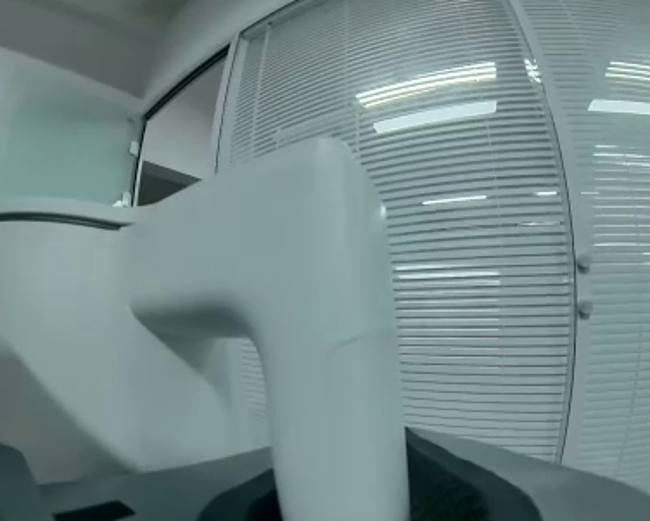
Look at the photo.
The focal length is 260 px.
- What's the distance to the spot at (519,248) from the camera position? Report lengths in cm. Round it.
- 49 cm
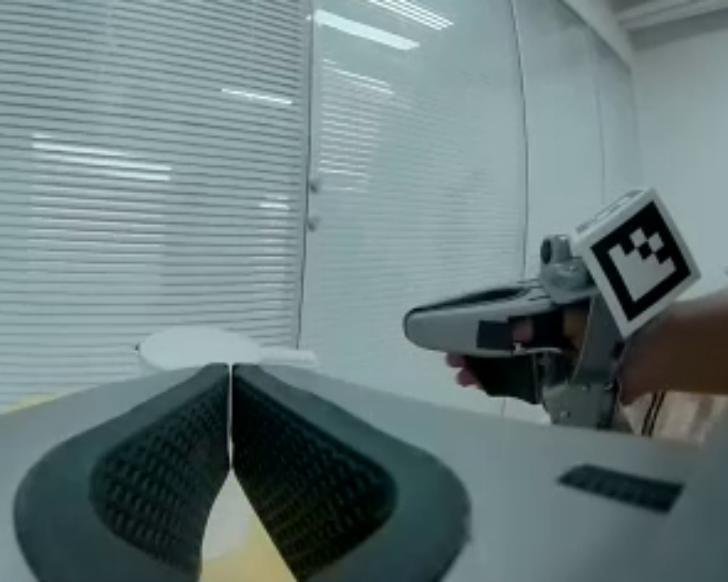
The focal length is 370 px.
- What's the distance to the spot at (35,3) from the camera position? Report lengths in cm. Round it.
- 41 cm
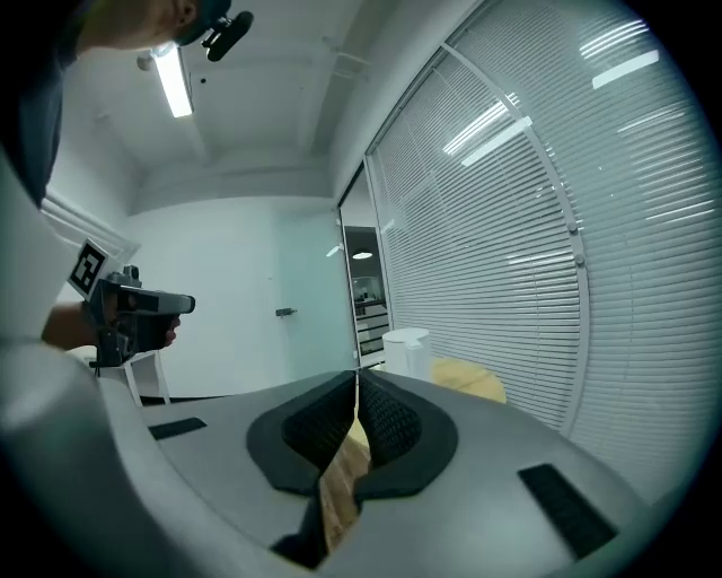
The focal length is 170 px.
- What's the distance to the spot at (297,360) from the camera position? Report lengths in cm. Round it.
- 187 cm
